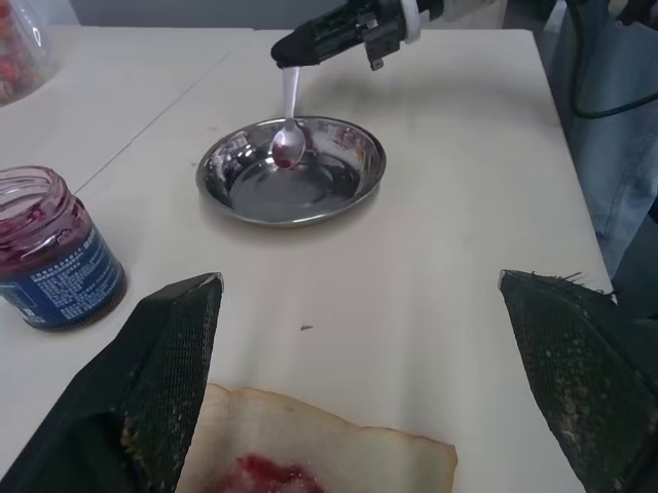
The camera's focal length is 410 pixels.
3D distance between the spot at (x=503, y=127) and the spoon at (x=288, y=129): 18.9 centimetres.
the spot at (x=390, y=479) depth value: 15.5 centimetres.
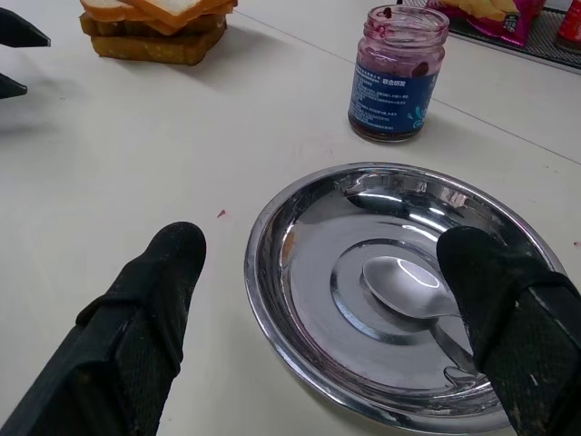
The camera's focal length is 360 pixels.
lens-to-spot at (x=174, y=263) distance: 8.0 centimetres.
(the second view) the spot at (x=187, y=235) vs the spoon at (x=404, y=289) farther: The spoon at (x=404, y=289).
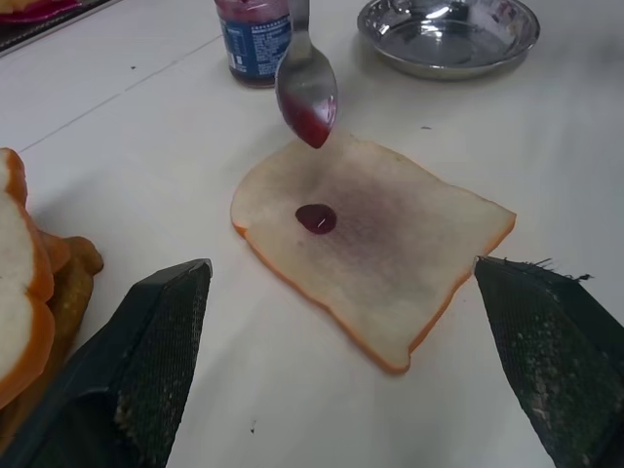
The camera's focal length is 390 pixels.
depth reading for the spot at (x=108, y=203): 24.1 centimetres.
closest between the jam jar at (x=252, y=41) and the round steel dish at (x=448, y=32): The jam jar.
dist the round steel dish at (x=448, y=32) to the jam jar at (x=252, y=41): 17.4 centimetres.
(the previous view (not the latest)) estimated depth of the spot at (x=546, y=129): 28.6 centimetres.
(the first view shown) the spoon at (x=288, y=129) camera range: 32.7 centimetres.
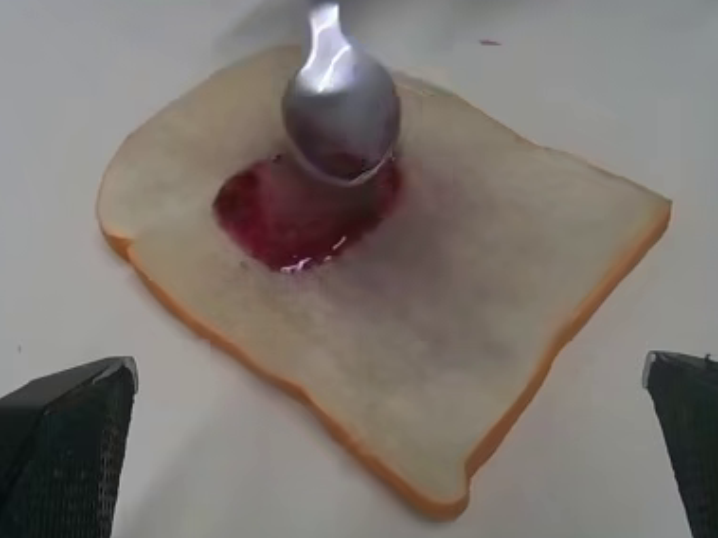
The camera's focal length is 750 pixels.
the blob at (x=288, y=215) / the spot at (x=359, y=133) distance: 2.8 centimetres.
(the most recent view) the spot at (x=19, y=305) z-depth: 19.2 centimetres.
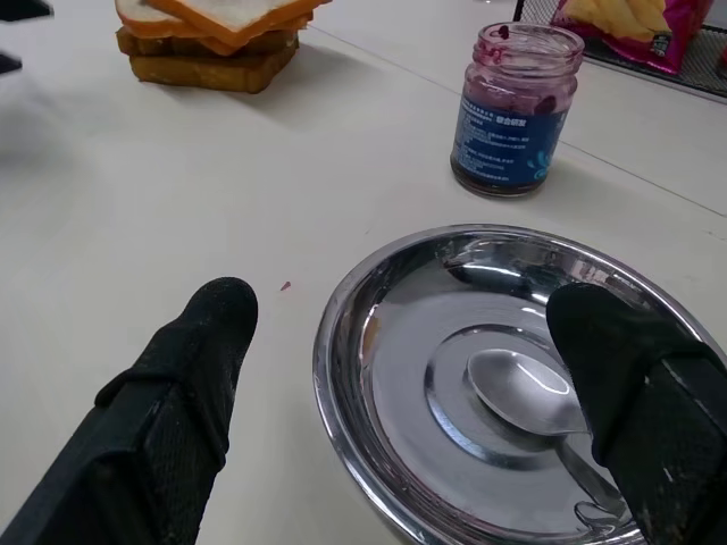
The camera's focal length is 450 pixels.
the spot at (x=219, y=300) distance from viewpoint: 8.7 centimetres.
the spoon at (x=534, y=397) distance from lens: 15.9 centimetres.
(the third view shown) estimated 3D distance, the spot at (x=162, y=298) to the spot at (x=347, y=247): 12.9 centimetres.
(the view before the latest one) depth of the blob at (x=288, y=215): 19.4 centimetres.
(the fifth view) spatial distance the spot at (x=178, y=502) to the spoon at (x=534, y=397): 13.2 centimetres.
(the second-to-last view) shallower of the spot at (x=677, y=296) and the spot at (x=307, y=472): The spot at (x=307, y=472).
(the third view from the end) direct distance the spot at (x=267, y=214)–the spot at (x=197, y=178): 6.8 centimetres.
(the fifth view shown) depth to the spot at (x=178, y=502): 6.3 centimetres.
